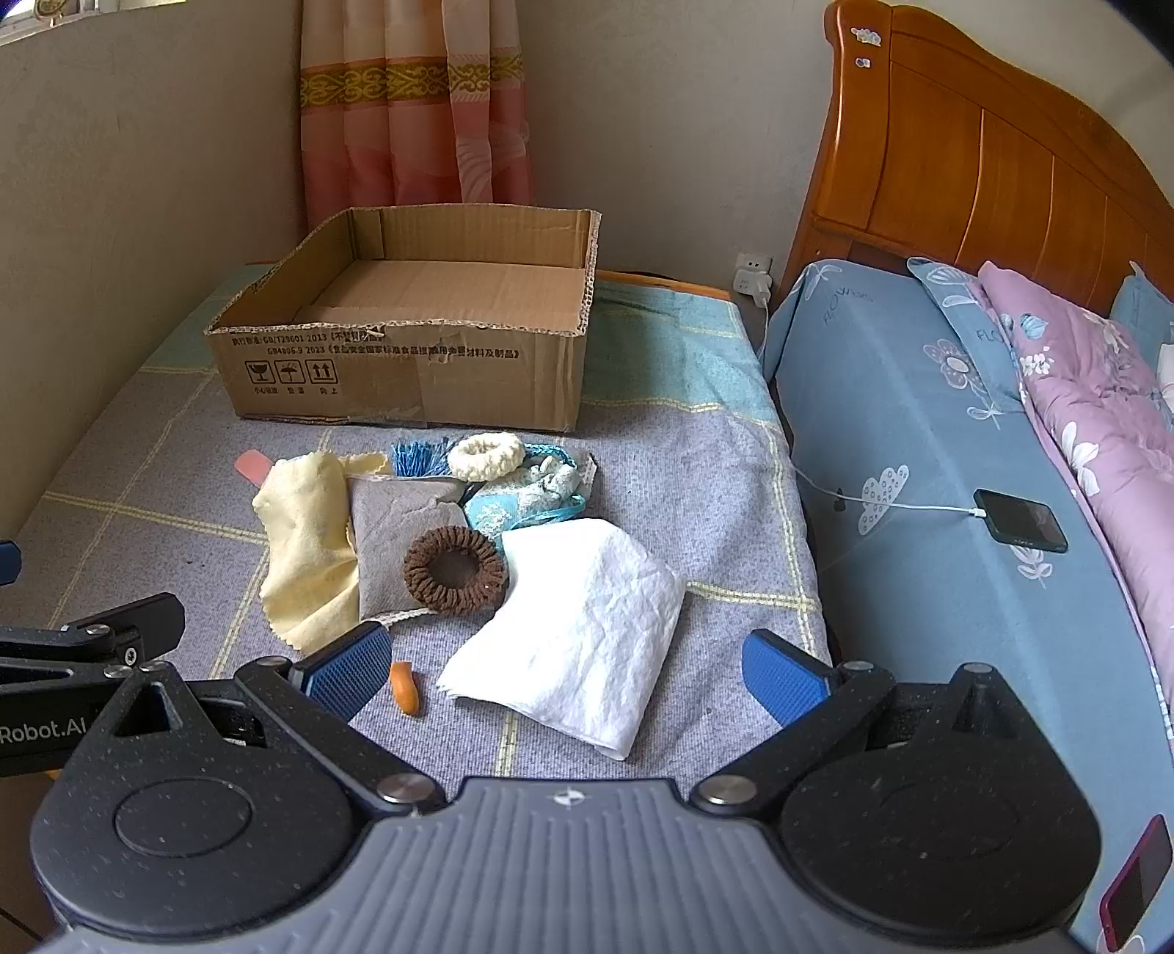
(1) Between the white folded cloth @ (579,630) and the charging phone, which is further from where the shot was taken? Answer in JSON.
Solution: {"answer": "charging phone"}
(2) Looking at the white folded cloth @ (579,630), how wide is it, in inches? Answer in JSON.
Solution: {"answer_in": 3}
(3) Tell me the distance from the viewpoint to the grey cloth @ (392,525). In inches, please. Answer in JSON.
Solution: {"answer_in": 10}
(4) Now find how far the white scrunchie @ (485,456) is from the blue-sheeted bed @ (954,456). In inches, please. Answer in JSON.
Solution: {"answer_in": 24}
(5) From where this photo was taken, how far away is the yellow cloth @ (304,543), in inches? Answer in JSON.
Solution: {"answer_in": 10}
